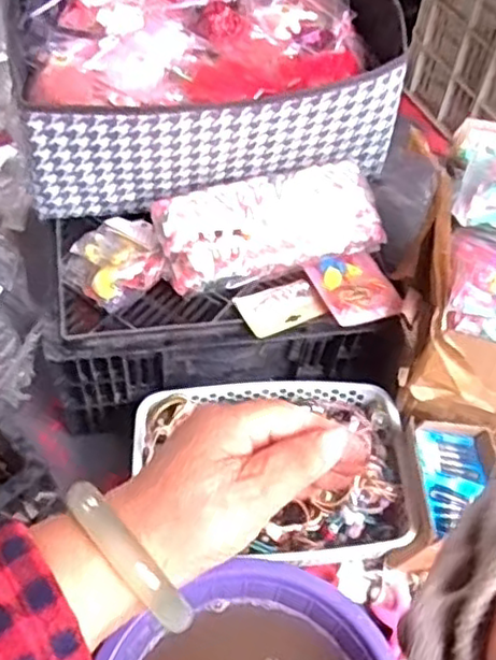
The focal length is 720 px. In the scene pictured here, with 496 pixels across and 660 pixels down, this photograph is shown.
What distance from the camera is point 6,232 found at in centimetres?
107.4

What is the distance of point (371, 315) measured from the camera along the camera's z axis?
762mm

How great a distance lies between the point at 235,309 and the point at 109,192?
7.42 inches

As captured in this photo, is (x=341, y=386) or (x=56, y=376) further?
(x=341, y=386)

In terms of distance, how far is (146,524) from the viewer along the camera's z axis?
0.932 feet

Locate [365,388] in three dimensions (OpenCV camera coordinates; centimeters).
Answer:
(13.8, 7.0, 85.7)

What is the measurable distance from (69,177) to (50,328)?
0.531ft

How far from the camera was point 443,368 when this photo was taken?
0.71 meters

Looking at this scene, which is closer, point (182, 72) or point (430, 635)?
point (430, 635)

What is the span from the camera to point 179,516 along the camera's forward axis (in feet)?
0.94

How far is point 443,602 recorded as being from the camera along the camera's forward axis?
29.2 centimetres

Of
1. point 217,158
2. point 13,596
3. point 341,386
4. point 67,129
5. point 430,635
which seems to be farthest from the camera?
point 341,386

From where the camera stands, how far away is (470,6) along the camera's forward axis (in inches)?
43.12

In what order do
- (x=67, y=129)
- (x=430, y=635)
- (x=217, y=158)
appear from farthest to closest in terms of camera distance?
1. (x=217, y=158)
2. (x=67, y=129)
3. (x=430, y=635)

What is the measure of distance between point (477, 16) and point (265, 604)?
88.6cm

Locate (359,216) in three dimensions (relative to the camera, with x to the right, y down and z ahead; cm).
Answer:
(11.8, -12.0, 77.2)

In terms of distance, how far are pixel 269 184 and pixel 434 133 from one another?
58.7cm

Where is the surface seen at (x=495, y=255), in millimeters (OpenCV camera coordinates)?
(238, -72, 703)

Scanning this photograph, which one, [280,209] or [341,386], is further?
[341,386]

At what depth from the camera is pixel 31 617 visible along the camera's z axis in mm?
261

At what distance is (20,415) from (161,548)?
2.127 ft

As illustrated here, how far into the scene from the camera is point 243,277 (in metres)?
0.78

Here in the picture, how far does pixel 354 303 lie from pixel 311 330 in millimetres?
56
